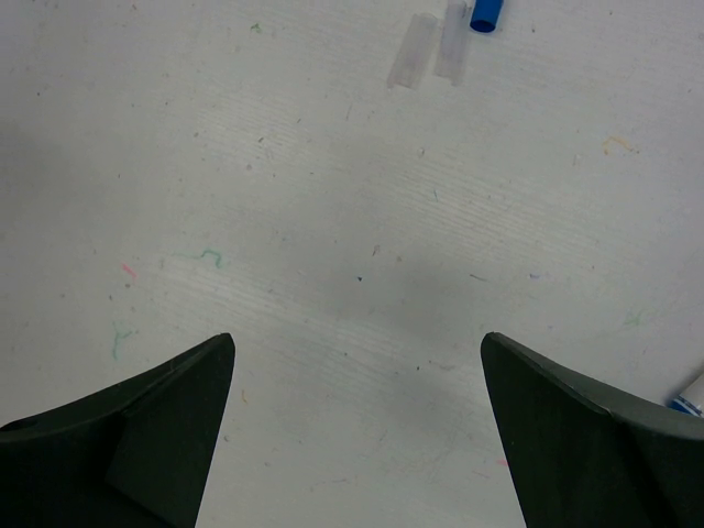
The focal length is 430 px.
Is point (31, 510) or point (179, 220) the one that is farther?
point (179, 220)

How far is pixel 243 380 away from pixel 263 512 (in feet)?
0.299

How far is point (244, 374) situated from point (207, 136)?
0.156m

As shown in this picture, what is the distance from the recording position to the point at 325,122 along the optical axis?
26.7cm

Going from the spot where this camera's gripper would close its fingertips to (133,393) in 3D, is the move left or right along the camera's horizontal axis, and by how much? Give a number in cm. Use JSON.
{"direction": "left", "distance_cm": 4.7}

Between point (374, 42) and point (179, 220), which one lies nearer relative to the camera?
point (374, 42)

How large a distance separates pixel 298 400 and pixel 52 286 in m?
0.192

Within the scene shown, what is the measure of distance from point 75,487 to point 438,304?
218mm

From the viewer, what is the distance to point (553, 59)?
24.7 centimetres

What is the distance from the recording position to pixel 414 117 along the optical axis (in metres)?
0.259

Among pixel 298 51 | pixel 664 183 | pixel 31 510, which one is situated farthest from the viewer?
pixel 298 51

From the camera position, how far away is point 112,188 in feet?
0.948

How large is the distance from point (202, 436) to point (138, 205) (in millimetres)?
217

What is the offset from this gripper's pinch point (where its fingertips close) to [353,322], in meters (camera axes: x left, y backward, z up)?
(0.003, -0.122, -0.015)

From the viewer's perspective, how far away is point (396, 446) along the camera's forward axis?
273mm

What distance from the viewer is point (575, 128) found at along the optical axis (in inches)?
9.72

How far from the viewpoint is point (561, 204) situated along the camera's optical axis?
0.250 metres

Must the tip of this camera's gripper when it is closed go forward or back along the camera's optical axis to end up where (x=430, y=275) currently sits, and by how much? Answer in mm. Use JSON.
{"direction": "forward", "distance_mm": 114}

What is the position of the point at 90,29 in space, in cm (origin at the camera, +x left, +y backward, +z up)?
(18.0, -28.4, 16.1)

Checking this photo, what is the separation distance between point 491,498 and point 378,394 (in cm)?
9.4

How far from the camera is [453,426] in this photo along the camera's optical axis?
267 millimetres

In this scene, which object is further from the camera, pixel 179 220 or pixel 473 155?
pixel 179 220

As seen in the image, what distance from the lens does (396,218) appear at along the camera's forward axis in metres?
0.264

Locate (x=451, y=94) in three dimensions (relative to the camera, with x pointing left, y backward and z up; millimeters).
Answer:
(-54, -255, 105)

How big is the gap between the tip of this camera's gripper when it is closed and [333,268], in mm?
124

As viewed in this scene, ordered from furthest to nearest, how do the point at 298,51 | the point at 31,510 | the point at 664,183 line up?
the point at 298,51, the point at 664,183, the point at 31,510

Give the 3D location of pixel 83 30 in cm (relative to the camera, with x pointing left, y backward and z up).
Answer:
(18.5, -28.5, 16.1)
